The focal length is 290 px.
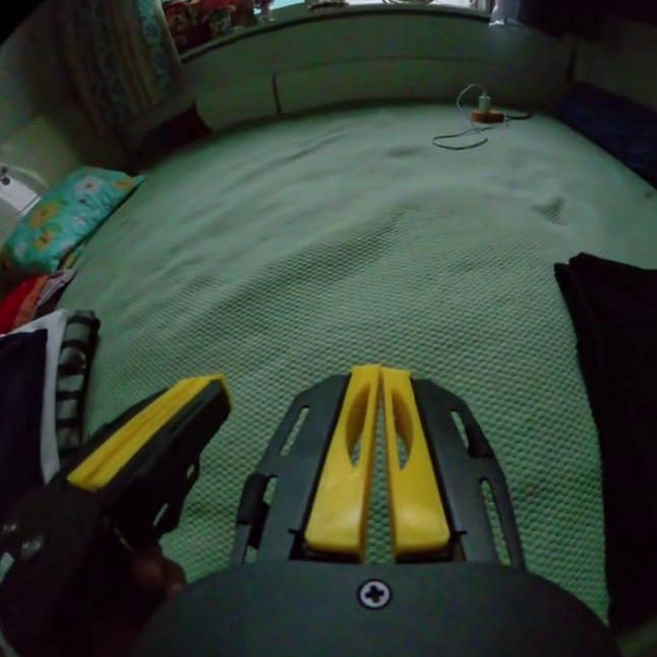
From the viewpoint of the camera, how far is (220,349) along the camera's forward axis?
346 mm

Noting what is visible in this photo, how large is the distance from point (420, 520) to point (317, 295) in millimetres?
318

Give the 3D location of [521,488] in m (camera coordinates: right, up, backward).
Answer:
(0.155, -0.128, -0.170)

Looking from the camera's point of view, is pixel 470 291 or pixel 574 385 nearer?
pixel 574 385

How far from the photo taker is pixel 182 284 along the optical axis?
1.453ft

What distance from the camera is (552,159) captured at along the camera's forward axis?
1.757 ft

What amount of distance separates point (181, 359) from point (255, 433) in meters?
0.160

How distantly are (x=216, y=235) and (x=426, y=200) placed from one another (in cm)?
37.5

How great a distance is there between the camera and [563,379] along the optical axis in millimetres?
211

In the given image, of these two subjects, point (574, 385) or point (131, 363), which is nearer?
point (574, 385)

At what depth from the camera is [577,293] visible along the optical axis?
235mm

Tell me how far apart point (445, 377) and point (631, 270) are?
30.0 centimetres

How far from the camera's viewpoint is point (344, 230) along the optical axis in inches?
16.64

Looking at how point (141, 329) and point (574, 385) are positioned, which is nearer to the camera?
point (574, 385)

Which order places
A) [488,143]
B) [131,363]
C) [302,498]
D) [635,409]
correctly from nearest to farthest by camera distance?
[302,498], [635,409], [131,363], [488,143]

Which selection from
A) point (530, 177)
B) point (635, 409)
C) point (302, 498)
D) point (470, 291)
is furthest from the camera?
point (530, 177)

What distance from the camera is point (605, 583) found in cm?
9.1

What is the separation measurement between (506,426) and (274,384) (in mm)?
233

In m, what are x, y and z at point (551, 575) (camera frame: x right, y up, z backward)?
(0.170, -0.192, -0.119)

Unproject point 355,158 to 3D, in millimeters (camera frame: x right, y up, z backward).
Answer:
(48, 417, -641)

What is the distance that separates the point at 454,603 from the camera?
1.23 inches

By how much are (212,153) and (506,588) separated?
1312 millimetres

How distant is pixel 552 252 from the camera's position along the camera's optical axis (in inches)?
12.39
